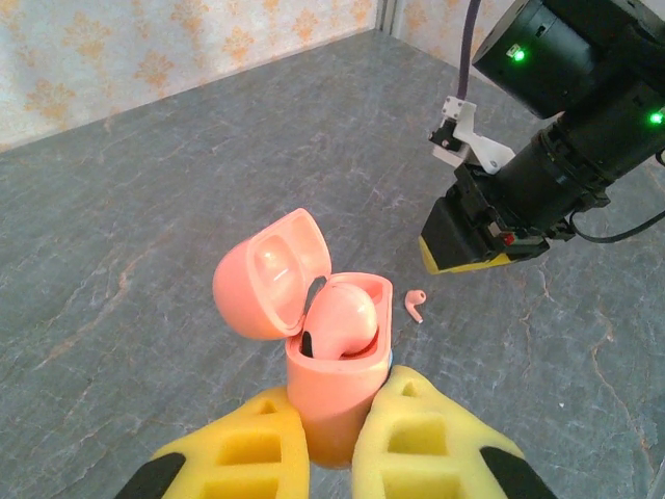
### Range to the lid near <271, 271>, in cm?
9.0

### Straight-line distance, the lid near <271, 271> to the coral case near <331, 374>, in cm?
2.7

### Is pixel <109, 103> out past 110 cm from the camera? Write 1 for yes and 0 for no.
0

### Distance of pixel <171, 77> relative to pixel <109, 103>, in cm?
9.8

### Less than 4.2 cm between the lens and the coral case near <331, 374>? Write 1 for yes and 0 for no.
0

### Is pixel <530, 417> less than 55 cm from the camera? Write 1 for yes and 0 for no.
1

